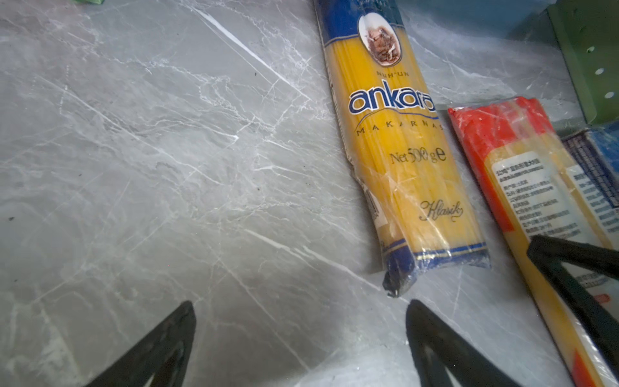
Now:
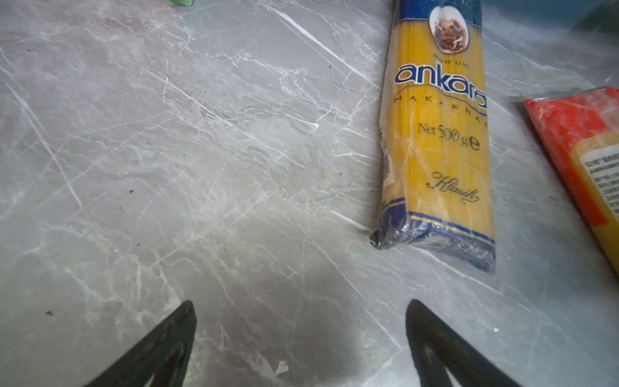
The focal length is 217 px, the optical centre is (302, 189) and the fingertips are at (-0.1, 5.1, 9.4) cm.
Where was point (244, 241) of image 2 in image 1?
[144, 268]
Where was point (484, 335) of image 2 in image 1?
[395, 349]
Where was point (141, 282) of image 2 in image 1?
[16, 324]
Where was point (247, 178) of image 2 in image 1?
[153, 198]
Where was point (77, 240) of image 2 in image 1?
out of view
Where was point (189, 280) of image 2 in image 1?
[75, 317]
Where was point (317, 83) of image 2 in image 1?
[240, 92]
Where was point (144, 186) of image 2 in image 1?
[28, 211]
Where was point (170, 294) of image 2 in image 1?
[52, 334]
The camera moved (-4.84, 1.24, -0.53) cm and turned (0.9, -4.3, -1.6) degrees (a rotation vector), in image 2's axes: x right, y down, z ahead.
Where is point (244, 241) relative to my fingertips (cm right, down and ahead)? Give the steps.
Match in image 1: (144, 268)
Lens distortion: small
Without the rotation = (144, 268) rotated by (-0.9, 4.3, 1.6) degrees = (165, 264)
Parallax in x = 165 − 244 = -79 px
Pixels from centre = 165 − 302 = -137 px
Depth = (focal length × move right − pixels from centre × move ahead) ÷ parallax = (217 × (-4.84) − (-137) × (-0.53)) ÷ (-79) = (-1050.28 − 72.61) ÷ (-79) = -1122.89 ÷ (-79) = 14.2 cm
Right of the camera ≈ -3.8 cm
Down from the camera ≈ 3.2 cm
From the fingertips = (right, down, depth) − fingertips = (-3.8, 3.2, 14.2) − (-0.1, 5.1, 9.4) = (-3.7, -1.9, 4.8) cm
Would closing now pinch that exact spot? no
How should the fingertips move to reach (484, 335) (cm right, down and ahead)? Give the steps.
Match in image 1: (395, 349)
Lens distortion: small
Without the rotation = (395, 349) rotated by (-0.9, 4.3, 1.6) degrees = (411, 363)
Parallax in x = 411 − 484 = -73 px
Pixels from centre = 411 − 302 = 109 px
Depth = (focal length × move right − pixels from centre × move ahead) ÷ parallax = (217 × (-4.84) − 109 × (-0.53)) ÷ (-73) = (-1050.28 − (-57.77)) ÷ (-73) = -992.51 ÷ (-73) = 13.6 cm
Right of the camera ≈ 11.4 cm
Down from the camera ≈ 8.6 cm
From the fingertips = (right, down, depth) − fingertips = (11.4, 8.6, 13.6) − (-0.1, 5.1, 9.4) = (11.5, 3.5, 4.2) cm
Would closing now pinch that exact spot? no
